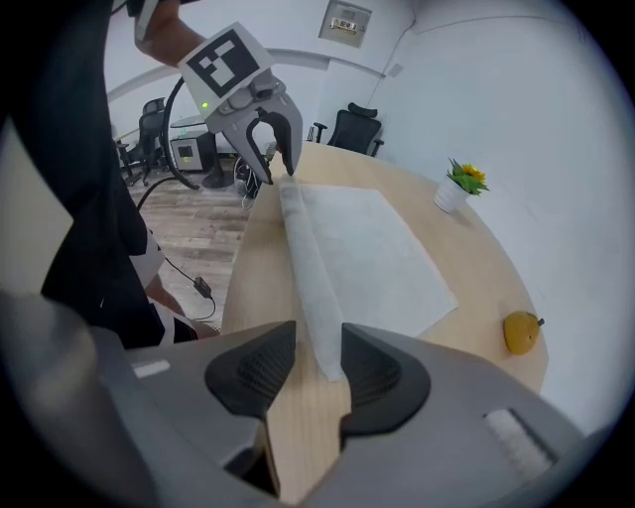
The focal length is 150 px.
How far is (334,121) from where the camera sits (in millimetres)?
1540

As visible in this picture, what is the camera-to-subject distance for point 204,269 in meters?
0.89

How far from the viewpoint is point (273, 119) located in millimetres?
161

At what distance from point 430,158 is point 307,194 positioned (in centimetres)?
120.4

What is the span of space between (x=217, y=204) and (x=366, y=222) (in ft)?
5.10

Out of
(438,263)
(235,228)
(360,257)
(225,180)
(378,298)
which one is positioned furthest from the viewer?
(225,180)

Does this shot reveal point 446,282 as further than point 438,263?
No

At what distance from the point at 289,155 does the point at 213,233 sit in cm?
121.8

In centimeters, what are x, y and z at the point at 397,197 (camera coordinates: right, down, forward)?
(20.3, -13.6, 35.7)

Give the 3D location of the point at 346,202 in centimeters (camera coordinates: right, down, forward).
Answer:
(5.2, -9.1, 28.0)

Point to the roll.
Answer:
[307, 268]

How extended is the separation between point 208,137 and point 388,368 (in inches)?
87.05

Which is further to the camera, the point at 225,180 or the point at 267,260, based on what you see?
the point at 225,180

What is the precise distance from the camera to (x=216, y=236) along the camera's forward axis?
3.522ft

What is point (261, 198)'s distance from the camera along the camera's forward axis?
0.778ft

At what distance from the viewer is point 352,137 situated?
1.49 meters

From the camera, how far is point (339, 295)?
0.16 meters

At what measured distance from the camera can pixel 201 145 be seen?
127.1cm
